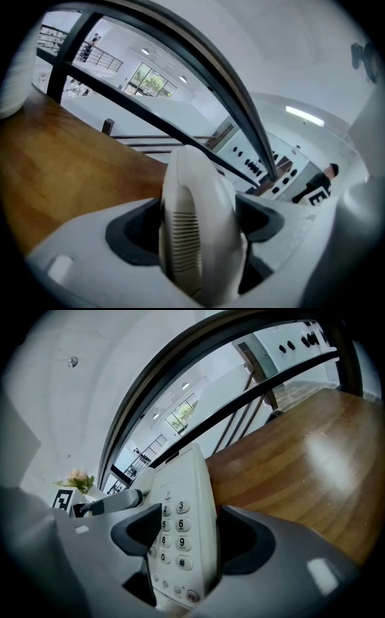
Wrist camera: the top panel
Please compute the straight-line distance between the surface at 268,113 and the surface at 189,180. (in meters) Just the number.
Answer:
4.712
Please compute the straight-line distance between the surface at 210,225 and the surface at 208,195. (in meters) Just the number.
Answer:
0.028
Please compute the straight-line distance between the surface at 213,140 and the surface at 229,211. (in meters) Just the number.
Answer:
2.416
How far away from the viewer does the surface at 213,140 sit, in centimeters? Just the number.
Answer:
240.8
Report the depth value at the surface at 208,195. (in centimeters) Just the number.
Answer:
8.3
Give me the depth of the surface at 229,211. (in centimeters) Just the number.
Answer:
7.7
